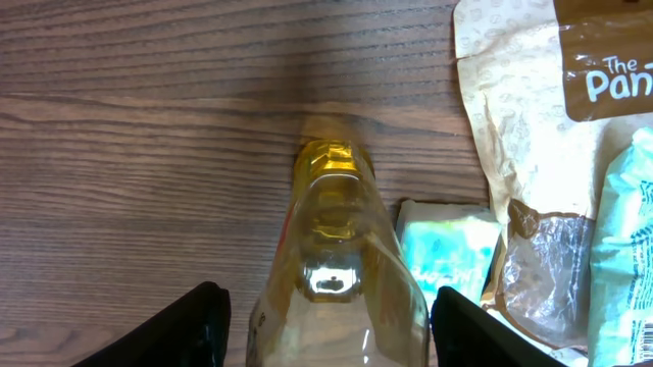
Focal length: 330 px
Compare the depth of point (19, 195) and the brown pouch at (520, 134); which is closer to the camera?
A) point (19, 195) B) the brown pouch at (520, 134)
B
Compare the depth of point (108, 148) and the pale blue packet at (628, 256); which is closer to the camera?
A) point (108, 148) B) the pale blue packet at (628, 256)
B
From where this photo was taken, how far away is the small teal pack at (449, 245)?
A) 5.7 cm B) 10.0 cm C) 17.4 cm
C
How far off is point (138, 36) from whoever took this picture?
A) 1.8 cm B) 3.8 cm C) 7.9 cm D) 16.7 cm
D
The brown pouch at (520, 134) and the small teal pack at (449, 245): distance?
A) 6.5 cm B) 3.0 cm C) 1.4 cm
A
